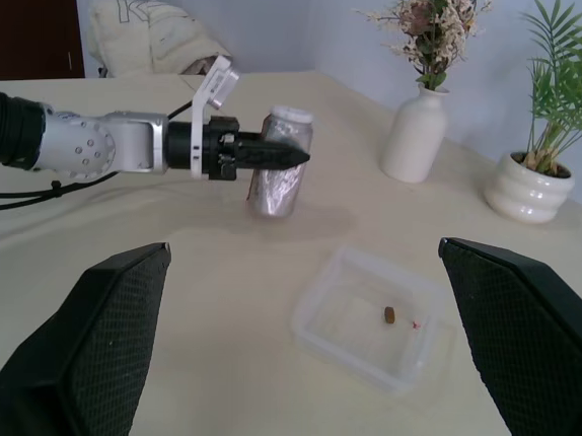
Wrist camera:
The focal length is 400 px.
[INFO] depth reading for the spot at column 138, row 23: 1266 millimeters
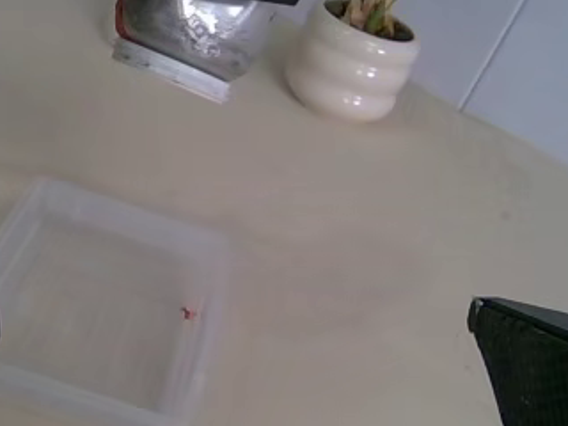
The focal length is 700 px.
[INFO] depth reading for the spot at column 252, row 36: 228 millimeters
